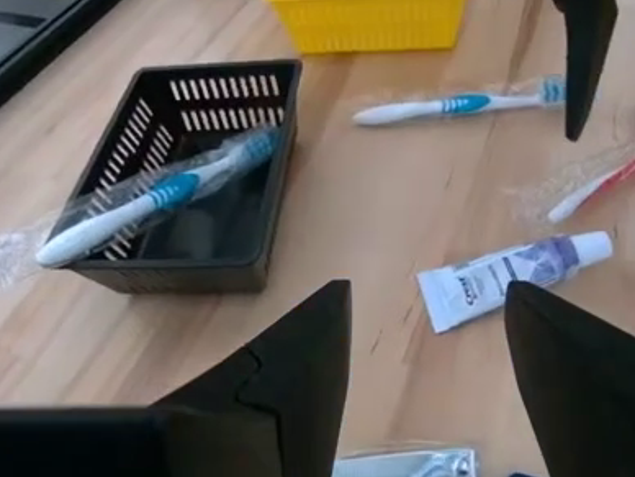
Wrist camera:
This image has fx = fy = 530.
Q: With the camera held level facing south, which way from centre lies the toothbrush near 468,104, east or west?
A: west
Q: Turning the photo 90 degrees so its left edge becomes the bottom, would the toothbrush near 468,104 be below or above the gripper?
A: above
